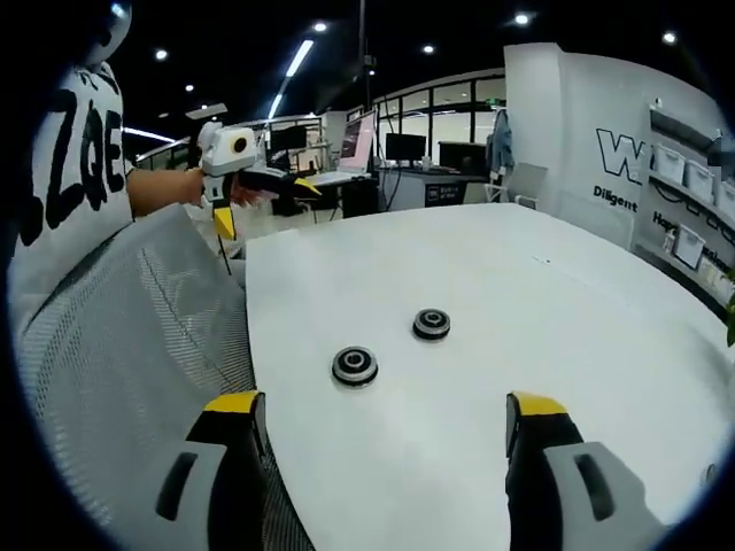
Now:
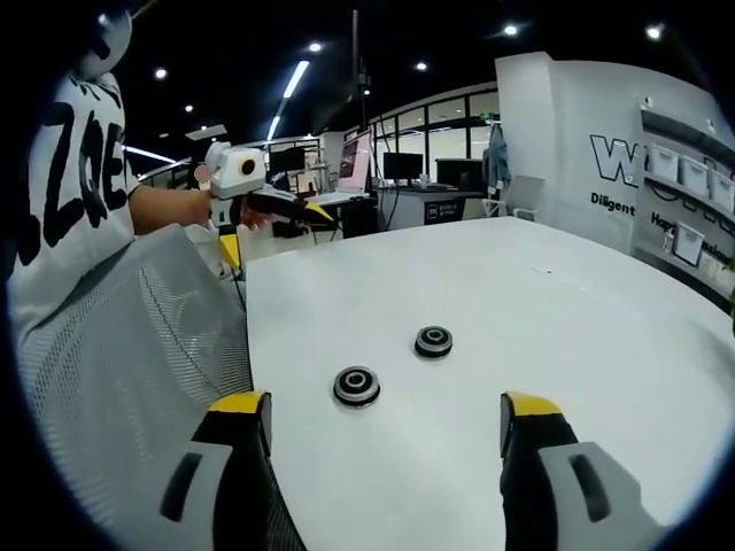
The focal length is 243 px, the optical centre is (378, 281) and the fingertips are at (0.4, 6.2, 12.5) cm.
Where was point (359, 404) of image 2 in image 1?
[358, 384]
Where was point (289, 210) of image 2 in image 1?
[280, 187]
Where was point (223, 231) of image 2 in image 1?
[217, 204]
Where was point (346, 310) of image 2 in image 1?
[345, 290]
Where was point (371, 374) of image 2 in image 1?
[370, 355]
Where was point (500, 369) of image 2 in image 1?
[497, 355]
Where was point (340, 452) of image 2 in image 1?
[338, 432]
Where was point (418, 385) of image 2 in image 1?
[416, 367]
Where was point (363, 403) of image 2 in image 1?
[361, 383]
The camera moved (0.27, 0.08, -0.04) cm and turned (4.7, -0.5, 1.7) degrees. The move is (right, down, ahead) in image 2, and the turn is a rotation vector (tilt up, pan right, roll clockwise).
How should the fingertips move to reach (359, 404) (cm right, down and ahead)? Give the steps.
Match in image 1: (358, 384)
Lens distortion: small
Corrected for the turn = (358, 384) rotated by (-4.7, 0.5, -1.7) degrees = (363, 409)
Disparity in y = 409 - 404 = 5 px, too small to triangulate
Depth by eye ≈ 20.1 cm
Right of the camera ≈ -1.7 cm
Down from the camera ≈ 11.3 cm
From the fingertips = (right, down, depth) - fingertips = (-1.7, 11.3, 20.1) - (0.4, 6.2, 12.5) = (-2.1, 5.1, 7.6) cm
Would closing now pinch that exact spot? no
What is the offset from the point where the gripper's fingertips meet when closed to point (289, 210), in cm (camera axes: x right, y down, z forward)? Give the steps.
Match in image 1: (280, 187)
Lens distortion: too large to triangulate
Depth by eye ≈ 30.4 cm
Right of the camera ≈ -12.0 cm
Down from the camera ≈ -9.6 cm
From the fingertips = (right, down, depth) - fingertips = (-12.0, -9.6, 30.4) - (0.4, 6.2, 12.5) = (-12.4, -15.8, 17.9) cm
Would closing now pinch that exact spot? no
